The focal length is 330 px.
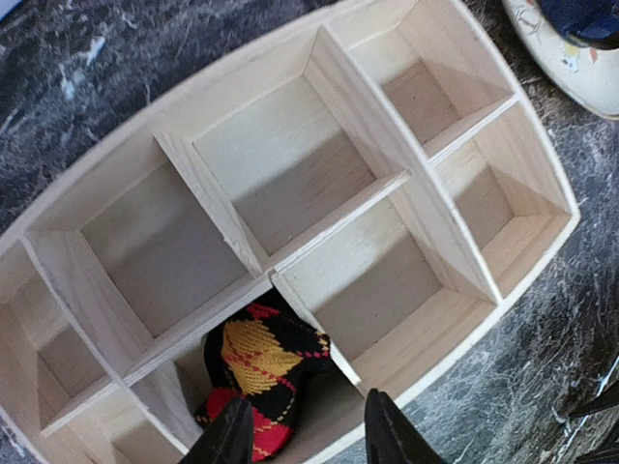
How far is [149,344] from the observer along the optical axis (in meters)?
0.15

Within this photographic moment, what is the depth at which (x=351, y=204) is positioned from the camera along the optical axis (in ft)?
0.48

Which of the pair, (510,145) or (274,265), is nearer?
(274,265)

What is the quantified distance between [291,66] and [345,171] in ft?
0.20

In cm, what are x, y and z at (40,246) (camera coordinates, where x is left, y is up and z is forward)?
(10.6, -0.6, 10.6)

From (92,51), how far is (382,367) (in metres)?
0.24

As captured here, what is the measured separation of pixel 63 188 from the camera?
0.10 m

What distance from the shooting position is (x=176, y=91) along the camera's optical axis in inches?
4.32

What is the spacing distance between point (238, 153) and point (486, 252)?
15.5 cm

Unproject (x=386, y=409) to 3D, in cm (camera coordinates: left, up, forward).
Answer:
(-2.2, -4.5, 7.5)

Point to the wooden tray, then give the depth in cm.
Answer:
(290,163), 16.8 cm

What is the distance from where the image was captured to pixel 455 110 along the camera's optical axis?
0.18 metres

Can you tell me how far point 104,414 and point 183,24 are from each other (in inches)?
9.18

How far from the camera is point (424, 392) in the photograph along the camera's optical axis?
18.7 centimetres

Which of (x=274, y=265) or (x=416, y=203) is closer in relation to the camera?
(x=274, y=265)

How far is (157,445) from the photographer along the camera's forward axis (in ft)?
0.52

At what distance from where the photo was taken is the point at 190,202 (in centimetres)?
16.0
